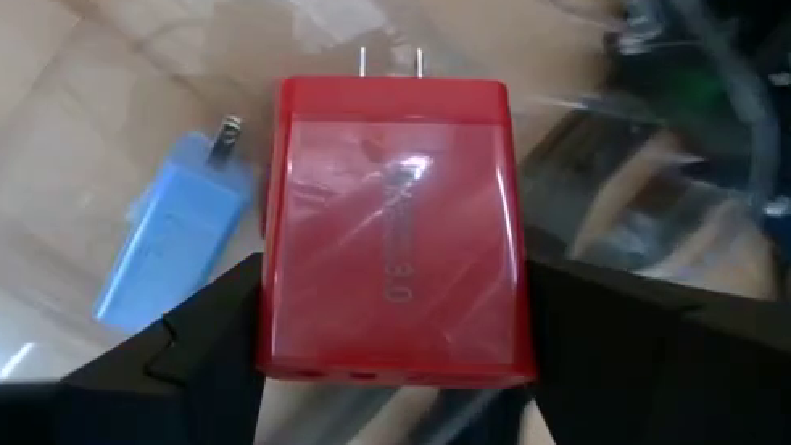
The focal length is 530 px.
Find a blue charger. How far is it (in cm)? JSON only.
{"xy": [169, 231], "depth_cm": 15.5}
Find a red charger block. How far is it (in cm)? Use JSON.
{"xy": [392, 253], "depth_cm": 8.9}
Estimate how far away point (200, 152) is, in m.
0.20
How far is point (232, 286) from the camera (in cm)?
8.6
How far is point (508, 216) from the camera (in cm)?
9.1
